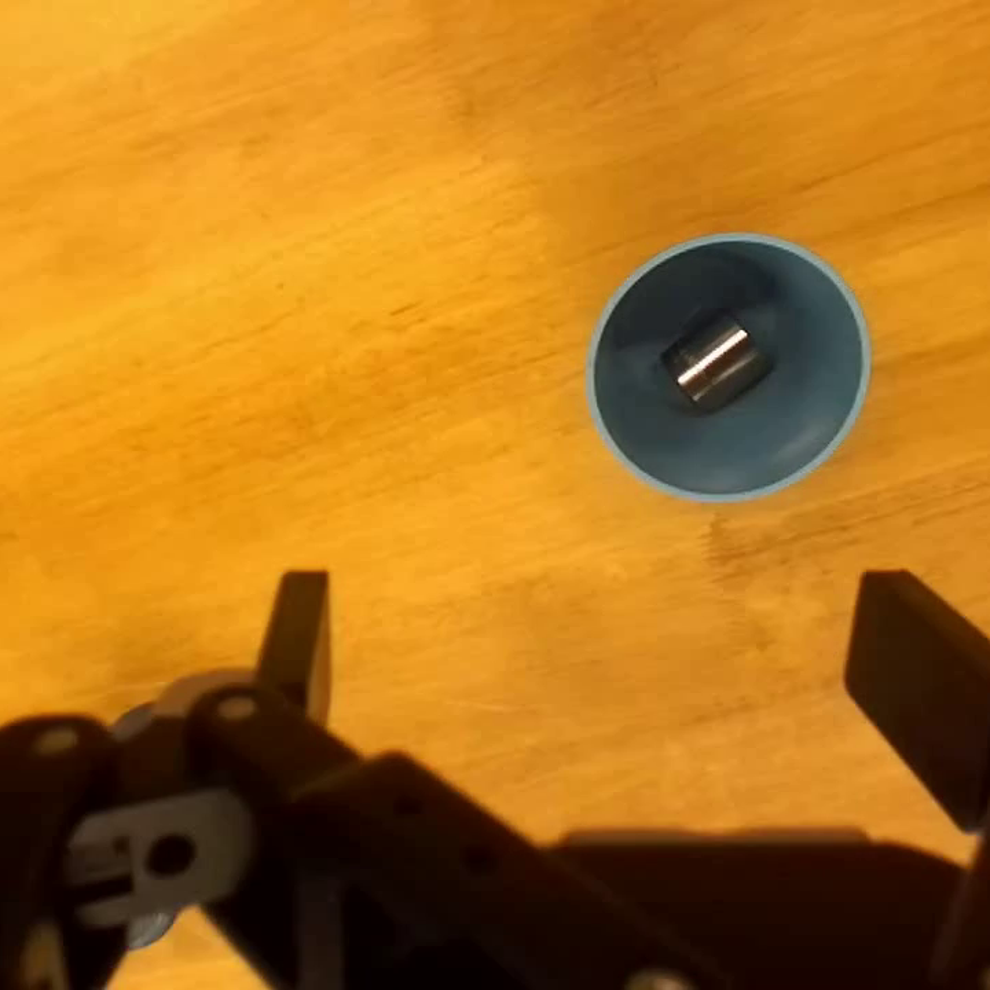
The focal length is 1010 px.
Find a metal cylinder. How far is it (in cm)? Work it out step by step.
Pixel: (711, 359)
Endpoints: (678, 388), (749, 336)
Span in the image = √((749 - 678)² + (388 - 336)²) = 88 px
Actual span ≈ 2.9 cm
Depth = focal length · actual span / span in the image = 1010 · 2.9 / 88 = 33.3 cm
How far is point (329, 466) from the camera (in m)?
0.404
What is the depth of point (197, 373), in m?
0.401
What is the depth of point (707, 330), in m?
0.354
